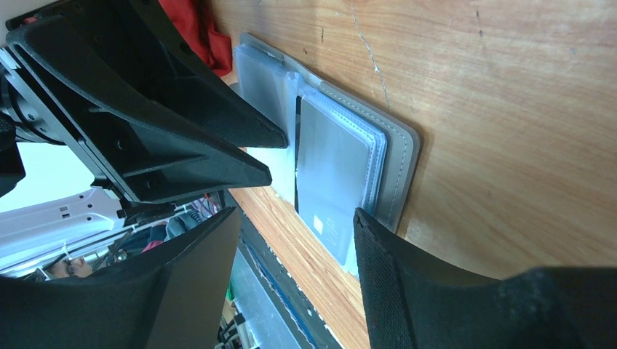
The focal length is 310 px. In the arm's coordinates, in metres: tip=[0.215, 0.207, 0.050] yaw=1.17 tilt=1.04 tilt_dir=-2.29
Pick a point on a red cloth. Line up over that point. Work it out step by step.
Red cloth: at (191, 18)
Where the gripper would land: (337, 196)
Offset right in the picture ≈ -0.185 m
Offset up in the picture ≈ 0.063 m
Picture right, in the arm's axes = (cos(yaw), sin(yaw)) = (cos(1.17), sin(1.17)) = (0.390, 0.921)
Picture up, in the arm's axes = (-sin(yaw), cos(yaw)) = (-0.921, 0.390)
Move = offset right × picture right + offset up × picture up = -0.185 × (0.390, 0.921) + 0.063 × (-0.921, 0.390) = (-0.130, -0.146) m
Goal = tip + move = (0.215, 0.207) + (-0.130, -0.146) = (0.085, 0.061) m
Distance to move = √((-0.130)² + (-0.146)²) = 0.195 m
Lined up before moving (within 0.02 m)? 0.195 ≥ 0.02, so no
